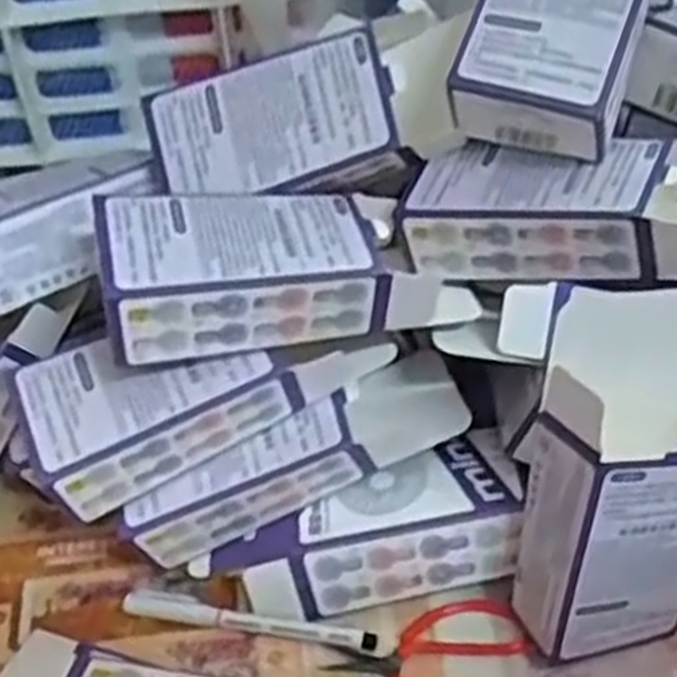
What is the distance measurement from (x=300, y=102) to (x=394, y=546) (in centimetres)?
24.0

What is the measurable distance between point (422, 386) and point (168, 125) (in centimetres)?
20.0

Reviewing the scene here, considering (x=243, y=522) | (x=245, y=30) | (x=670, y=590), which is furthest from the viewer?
(x=245, y=30)

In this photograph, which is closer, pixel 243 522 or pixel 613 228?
pixel 613 228

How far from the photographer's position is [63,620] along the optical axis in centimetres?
56.9

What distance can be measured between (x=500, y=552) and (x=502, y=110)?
8.86 inches

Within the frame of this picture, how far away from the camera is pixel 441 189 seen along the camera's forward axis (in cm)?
56.3

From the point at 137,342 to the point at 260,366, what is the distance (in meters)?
0.062

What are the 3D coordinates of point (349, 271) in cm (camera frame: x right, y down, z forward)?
(0.6, -3.0, 50.9)

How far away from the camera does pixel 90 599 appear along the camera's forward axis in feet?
1.904

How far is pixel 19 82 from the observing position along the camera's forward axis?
677 millimetres

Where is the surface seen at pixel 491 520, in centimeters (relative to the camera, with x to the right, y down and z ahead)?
(8.0, 9.6, 53.7)

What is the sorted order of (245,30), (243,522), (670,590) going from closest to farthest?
(670,590) < (243,522) < (245,30)

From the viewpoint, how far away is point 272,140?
1.881 ft

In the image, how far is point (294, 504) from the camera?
1.846 feet

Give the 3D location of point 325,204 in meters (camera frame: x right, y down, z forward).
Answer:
(-0.006, -0.067, 0.560)

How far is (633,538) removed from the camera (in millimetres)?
479

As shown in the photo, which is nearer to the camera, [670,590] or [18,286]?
[670,590]

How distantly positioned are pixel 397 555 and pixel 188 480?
117mm

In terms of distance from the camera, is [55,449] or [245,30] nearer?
[55,449]

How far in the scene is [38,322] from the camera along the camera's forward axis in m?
0.611

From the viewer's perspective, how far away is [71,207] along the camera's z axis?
586 millimetres

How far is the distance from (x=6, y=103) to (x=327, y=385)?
0.289 meters
